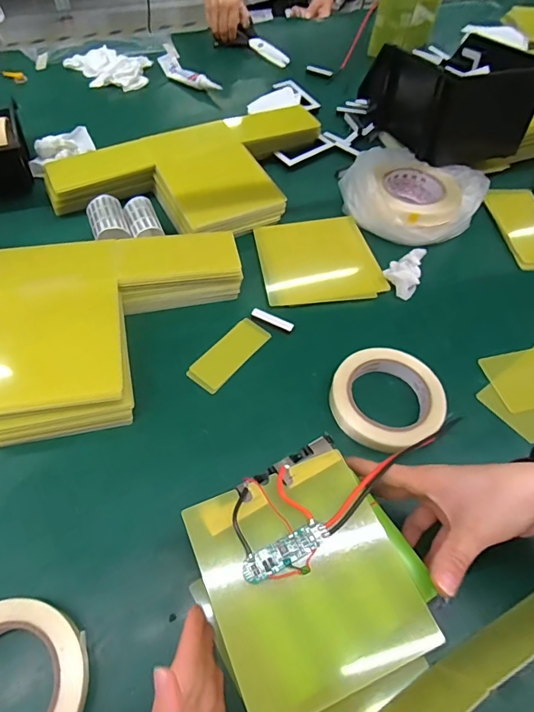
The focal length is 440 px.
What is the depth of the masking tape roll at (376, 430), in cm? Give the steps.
Edges: (329, 400), (447, 401)
Actual size ≈ 12.3 cm
Apparent size = √((447 - 329)² + (401 - 400)²) = 118 px
Depth = focal length × actual size / apparent size = 440 × 12.3 / 118 = 45.9 cm
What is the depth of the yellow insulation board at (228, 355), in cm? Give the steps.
Edges: (258, 324), (198, 385)
Actual size ≈ 9.7 cm
Apparent size = √((258 - 198)² + (385 - 324)²) = 86 px
Depth = focal length × actual size / apparent size = 440 × 9.7 / 86 = 49.6 cm
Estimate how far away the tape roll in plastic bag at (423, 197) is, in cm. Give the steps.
Edges: (339, 178), (472, 217)
Actual size ≈ 19.4 cm
Apparent size = √((472 - 339)² + (217 - 178)²) = 139 px
Depth = focal length × actual size / apparent size = 440 × 19.4 / 139 = 61.4 cm
